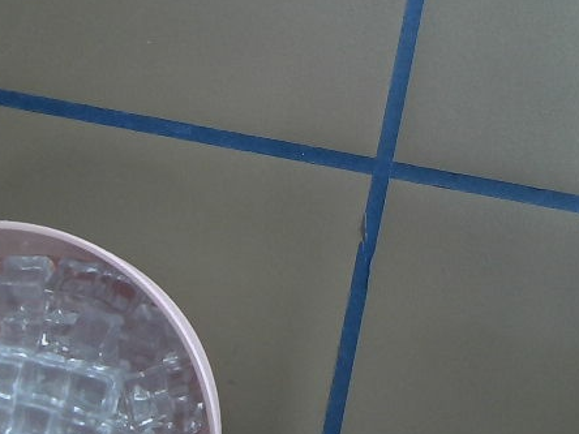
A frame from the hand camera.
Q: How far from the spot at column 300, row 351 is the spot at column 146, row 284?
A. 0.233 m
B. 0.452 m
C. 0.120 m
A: C
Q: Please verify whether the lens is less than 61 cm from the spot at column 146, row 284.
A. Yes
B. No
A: A
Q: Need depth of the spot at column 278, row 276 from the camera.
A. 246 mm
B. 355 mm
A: B
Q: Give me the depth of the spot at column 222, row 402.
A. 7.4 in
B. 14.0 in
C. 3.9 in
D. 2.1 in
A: B
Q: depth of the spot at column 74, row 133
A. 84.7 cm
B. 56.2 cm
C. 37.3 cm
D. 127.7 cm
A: C
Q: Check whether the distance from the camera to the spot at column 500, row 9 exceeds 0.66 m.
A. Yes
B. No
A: B
